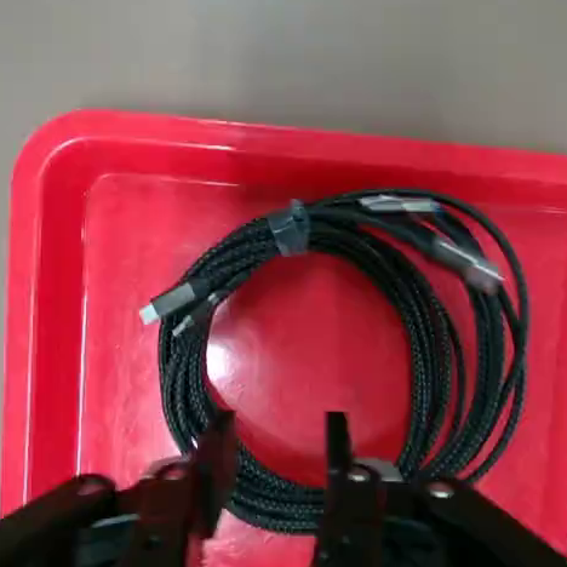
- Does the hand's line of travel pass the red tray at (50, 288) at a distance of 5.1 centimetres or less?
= no
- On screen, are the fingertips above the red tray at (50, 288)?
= no
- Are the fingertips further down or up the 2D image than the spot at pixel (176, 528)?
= up
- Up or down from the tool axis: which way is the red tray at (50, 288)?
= up
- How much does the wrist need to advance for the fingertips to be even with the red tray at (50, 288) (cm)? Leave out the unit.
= 7.5
